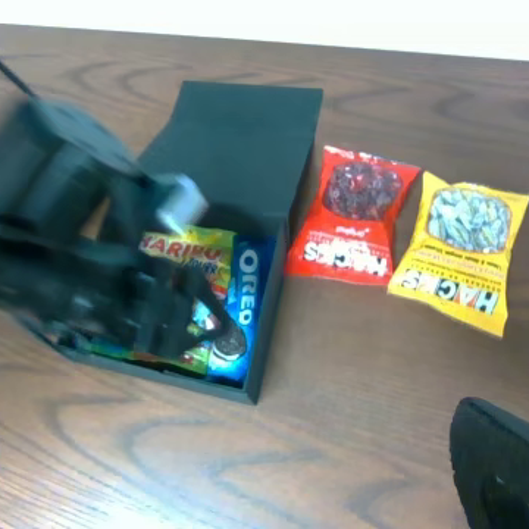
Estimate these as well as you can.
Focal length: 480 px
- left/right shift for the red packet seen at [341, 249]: Right 5.4 inches.
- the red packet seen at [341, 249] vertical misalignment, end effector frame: Down 5.1 inches.
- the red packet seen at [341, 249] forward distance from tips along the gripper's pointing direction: 16.0 inches.
